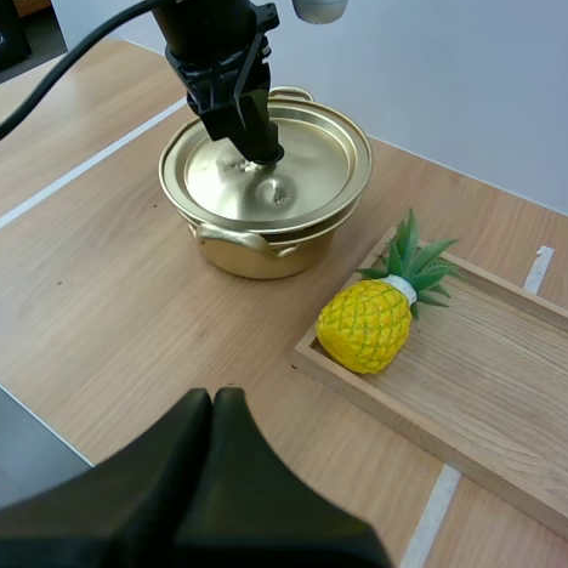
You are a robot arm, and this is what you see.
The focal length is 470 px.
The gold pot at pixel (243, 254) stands 3.3 in high.
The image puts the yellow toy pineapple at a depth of 12.2 in.
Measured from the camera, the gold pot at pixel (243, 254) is 14.7 in away.
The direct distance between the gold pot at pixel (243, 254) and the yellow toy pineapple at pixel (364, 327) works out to 4.6 in.
